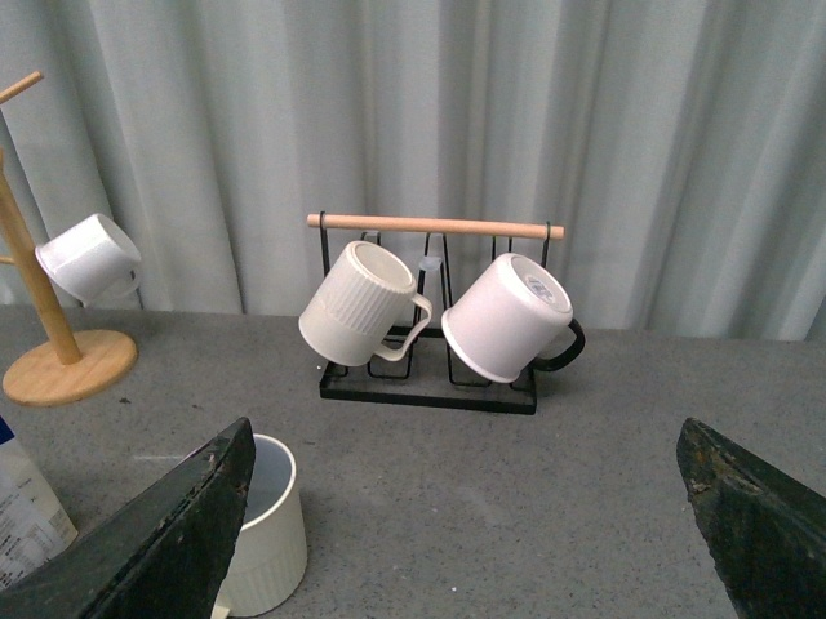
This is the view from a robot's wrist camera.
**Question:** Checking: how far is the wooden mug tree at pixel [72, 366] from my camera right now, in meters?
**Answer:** Close to 0.575 meters.

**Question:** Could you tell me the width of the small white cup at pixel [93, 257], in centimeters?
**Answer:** Around 8.4 centimeters across.

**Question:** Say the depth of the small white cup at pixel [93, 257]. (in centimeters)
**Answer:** The small white cup at pixel [93, 257] sits about 50.7 centimeters away.

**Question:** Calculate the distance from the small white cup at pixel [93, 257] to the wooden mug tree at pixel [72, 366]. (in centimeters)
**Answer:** My estimate is 15.0 centimeters.

